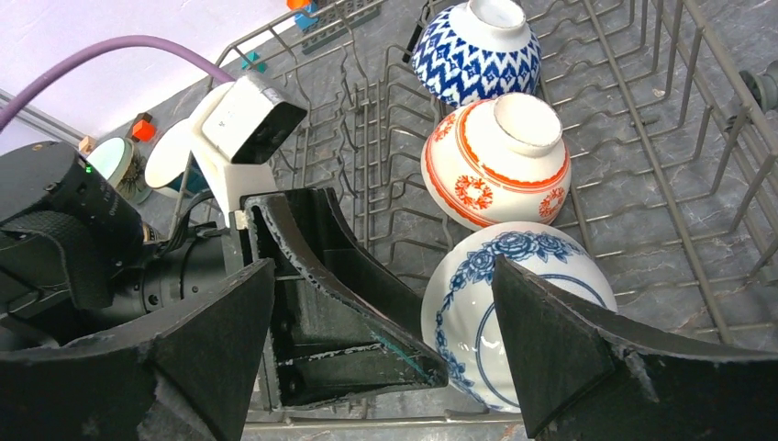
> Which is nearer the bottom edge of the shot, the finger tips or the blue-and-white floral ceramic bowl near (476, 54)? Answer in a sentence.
The finger tips are nearer the bottom of the shot than the blue-and-white floral ceramic bowl near (476, 54).
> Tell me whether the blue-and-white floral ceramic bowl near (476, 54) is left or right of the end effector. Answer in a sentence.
Pretty sure it's right.
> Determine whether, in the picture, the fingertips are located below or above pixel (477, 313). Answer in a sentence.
In the picture, the fingertips are above pixel (477, 313).
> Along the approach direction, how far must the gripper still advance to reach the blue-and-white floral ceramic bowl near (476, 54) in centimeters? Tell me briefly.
Approx. 21.1 cm.
